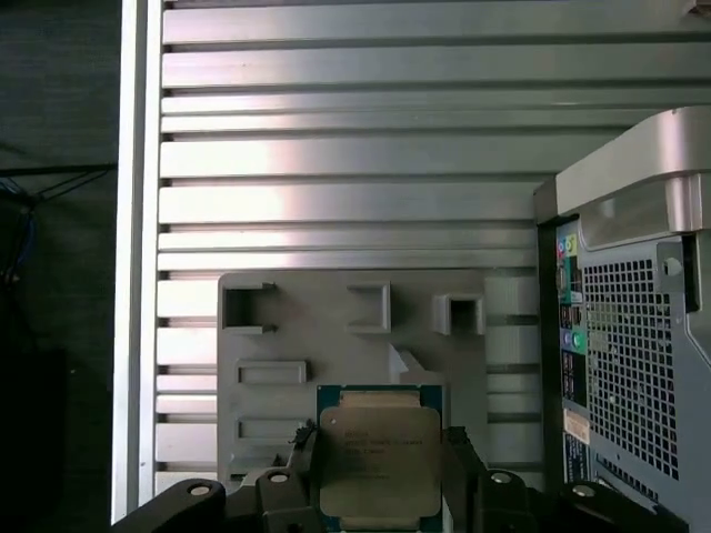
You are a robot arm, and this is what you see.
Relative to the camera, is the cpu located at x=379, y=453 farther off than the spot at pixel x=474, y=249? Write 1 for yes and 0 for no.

0

